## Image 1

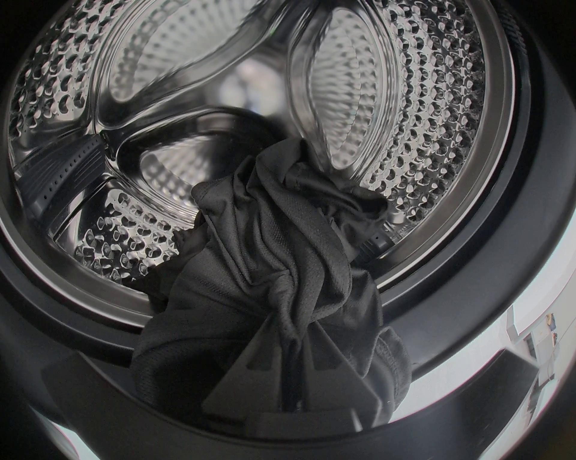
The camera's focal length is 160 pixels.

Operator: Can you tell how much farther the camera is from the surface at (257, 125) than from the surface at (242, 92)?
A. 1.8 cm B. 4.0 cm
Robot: B. 4.0 cm
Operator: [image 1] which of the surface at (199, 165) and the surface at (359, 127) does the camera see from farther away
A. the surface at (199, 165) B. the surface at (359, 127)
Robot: B. the surface at (359, 127)
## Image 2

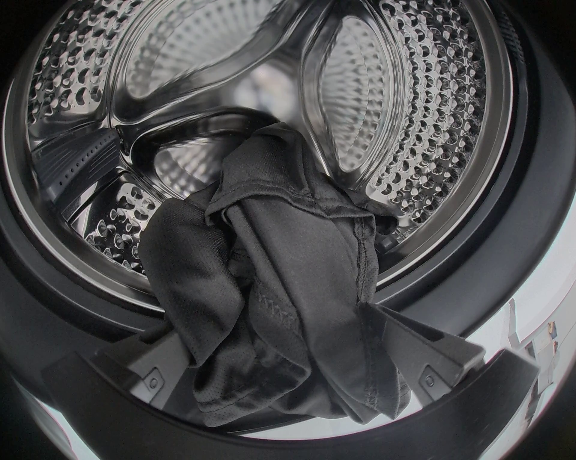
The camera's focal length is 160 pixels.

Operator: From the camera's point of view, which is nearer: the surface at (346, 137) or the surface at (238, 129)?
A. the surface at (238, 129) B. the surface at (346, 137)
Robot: A. the surface at (238, 129)
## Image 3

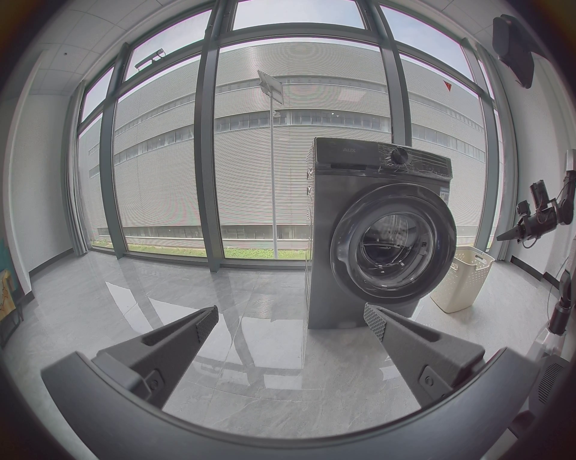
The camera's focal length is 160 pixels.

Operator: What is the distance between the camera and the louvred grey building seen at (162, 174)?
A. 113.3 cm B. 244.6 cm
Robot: A. 113.3 cm
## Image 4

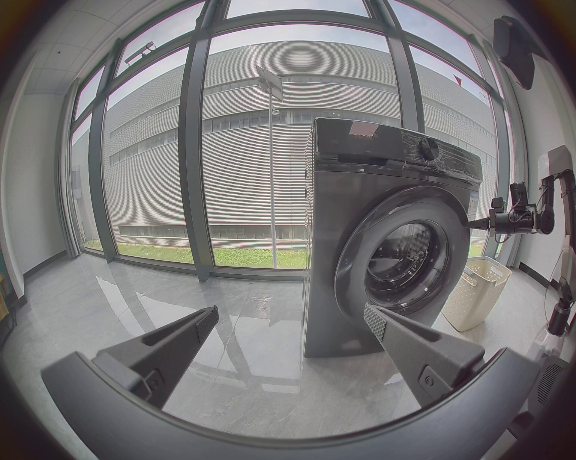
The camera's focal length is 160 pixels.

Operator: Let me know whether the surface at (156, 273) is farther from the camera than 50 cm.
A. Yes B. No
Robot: A. Yes
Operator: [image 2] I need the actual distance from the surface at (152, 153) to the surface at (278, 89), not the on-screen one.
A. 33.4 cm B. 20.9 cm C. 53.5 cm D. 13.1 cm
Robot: B. 20.9 cm
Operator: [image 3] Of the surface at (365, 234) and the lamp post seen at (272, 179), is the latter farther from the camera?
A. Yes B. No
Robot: A. Yes
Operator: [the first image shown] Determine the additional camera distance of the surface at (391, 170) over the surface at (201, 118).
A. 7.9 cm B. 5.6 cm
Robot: A. 7.9 cm
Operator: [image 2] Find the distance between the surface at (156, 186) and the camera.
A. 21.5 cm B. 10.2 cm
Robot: A. 21.5 cm
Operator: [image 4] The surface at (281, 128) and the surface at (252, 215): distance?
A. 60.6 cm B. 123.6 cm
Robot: A. 60.6 cm
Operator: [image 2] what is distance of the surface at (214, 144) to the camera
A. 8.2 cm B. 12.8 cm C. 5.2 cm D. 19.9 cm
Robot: D. 19.9 cm
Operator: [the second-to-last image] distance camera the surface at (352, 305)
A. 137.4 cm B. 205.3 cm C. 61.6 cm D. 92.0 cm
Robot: C. 61.6 cm
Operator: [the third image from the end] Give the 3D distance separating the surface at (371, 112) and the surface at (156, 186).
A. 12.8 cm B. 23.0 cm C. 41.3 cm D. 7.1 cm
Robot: C. 41.3 cm
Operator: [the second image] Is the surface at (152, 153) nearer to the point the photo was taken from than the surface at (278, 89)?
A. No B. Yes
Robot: A. No
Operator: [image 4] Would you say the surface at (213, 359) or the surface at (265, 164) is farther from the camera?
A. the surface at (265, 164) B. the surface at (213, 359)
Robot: A. the surface at (265, 164)
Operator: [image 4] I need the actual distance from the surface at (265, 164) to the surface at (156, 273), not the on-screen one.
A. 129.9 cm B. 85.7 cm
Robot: A. 129.9 cm
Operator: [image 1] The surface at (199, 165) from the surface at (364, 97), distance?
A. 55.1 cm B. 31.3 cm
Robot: B. 31.3 cm
